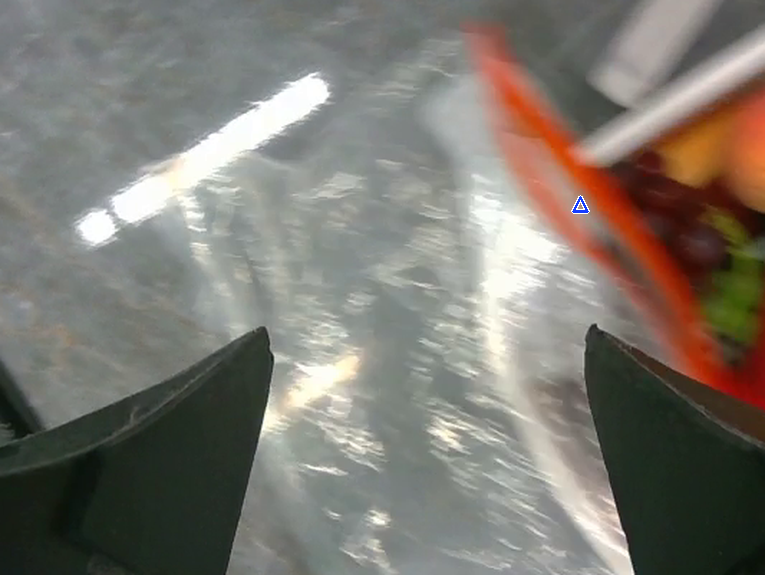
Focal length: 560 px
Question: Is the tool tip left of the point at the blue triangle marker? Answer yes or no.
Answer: Yes

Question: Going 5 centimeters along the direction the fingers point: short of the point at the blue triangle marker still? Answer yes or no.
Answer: Yes

